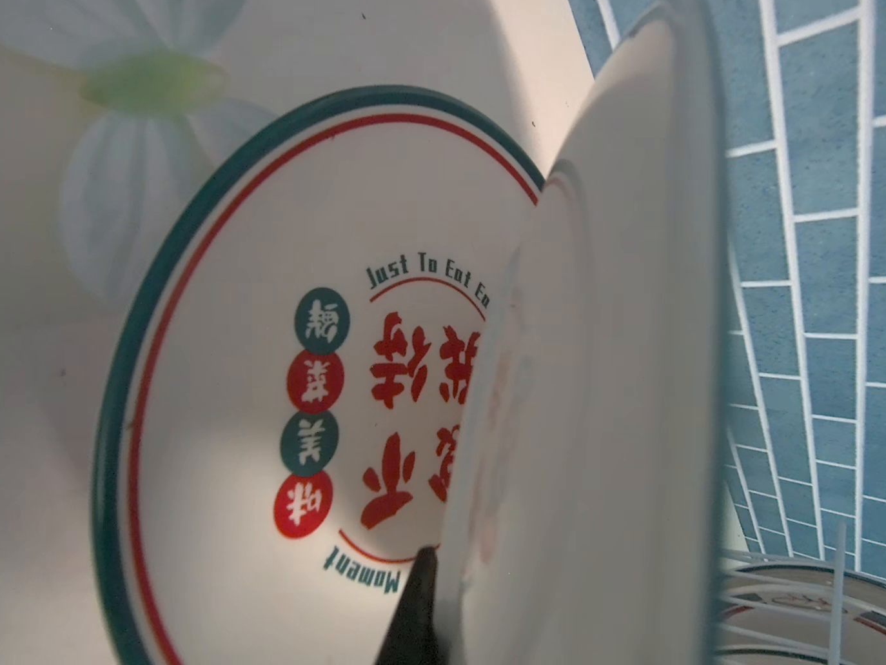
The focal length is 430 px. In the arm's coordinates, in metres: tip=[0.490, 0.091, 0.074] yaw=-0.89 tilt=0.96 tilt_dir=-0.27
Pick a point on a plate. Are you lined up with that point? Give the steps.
Plate: at (287, 392)
Spot straight below the gripper: (317, 501)
Error right in the image ≈ -0.010 m
Error up in the image ≈ 0.031 m
Image right, in the arm's axes = (cos(yaw), sin(yaw)) = (cos(-0.89), sin(-0.89)) = (0.629, -0.777)
Image up, in the arm's axes = (-sin(yaw), cos(yaw)) = (0.777, 0.629)
Move = error right × image right + error up × image up = -0.010 × (0.629, -0.777) + 0.031 × (0.777, 0.629) = (0.018, 0.027) m
Goal = tip + move = (0.490, 0.091) + (0.018, 0.027) = (0.508, 0.118) m
Distance to move = √(0.018² + 0.027²) = 0.032 m
Lined up (within 0.02 m)? 0.032 ≥ 0.02, so no
